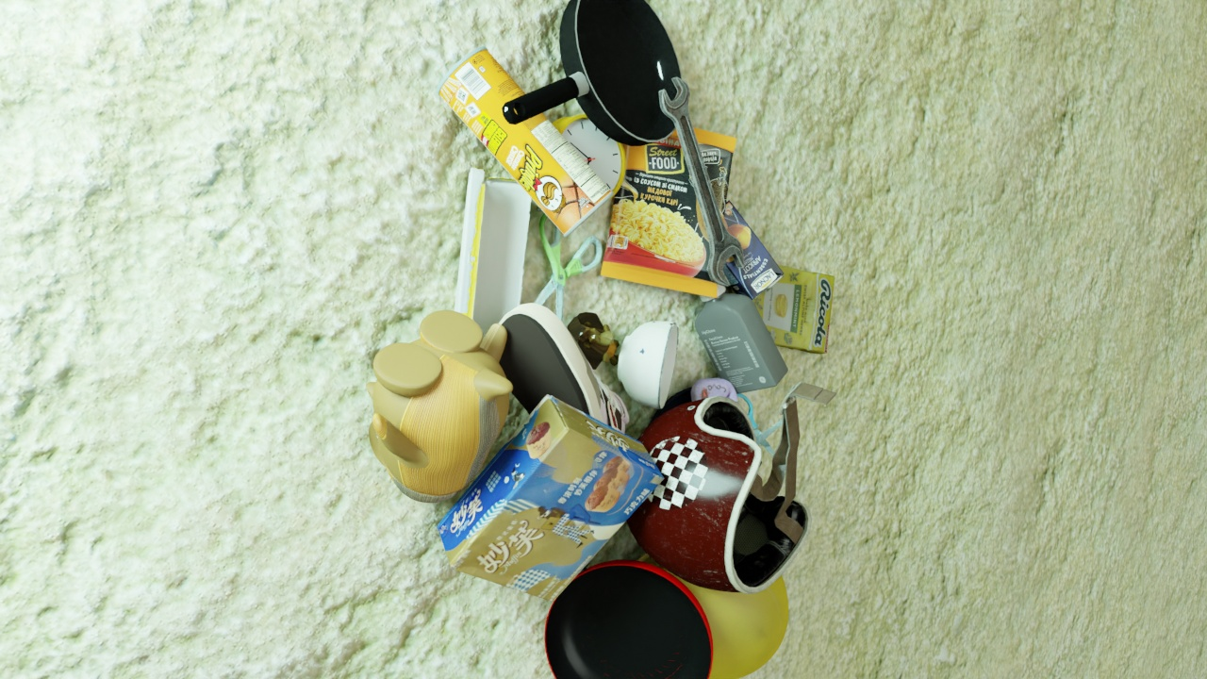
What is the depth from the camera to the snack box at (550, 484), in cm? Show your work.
Edges: (610, 426), (482, 579)
Actual size across the line of sight ~ 22.0 cm
Size in the image = sqrt((610 - 482)**2 + (579 - 426)**2) = 199 px
Focal length ~ 870 px
Distance from the camera = focal length * actual size / size in the image = 870 * 22.0 / 199 = 96.2 cm
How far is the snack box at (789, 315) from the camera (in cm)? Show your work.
Edges: (795, 268), (795, 349)
Actual size across the line of sight ~ 11.9 cm
Size in the image = 349 - 268 = 81 px
Distance from the camera = focal length * actual size / size in the image = 870 * 11.9 / 81 = 127.8 cm
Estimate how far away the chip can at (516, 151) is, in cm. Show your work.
Edges: (457, 63), (592, 213)
Actual size across the line of sight ~ 22.7 cm
Size in the image = sqrt((592 - 457)**2 + (213 - 63)**2) = 202 px
Distance from the camera = focal length * actual size / size in the image = 870 * 22.7 / 202 = 97.8 cm
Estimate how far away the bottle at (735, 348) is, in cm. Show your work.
Edges: (715, 298), (762, 389)
Actual size across the line of sight ~ 14.0 cm
Size in the image = sqrt((762 - 715)**2 + (389 - 298)**2) = 102 px
Distance from the camera = focal length * actual size / size in the image = 870 * 14.0 / 102 = 119.4 cm
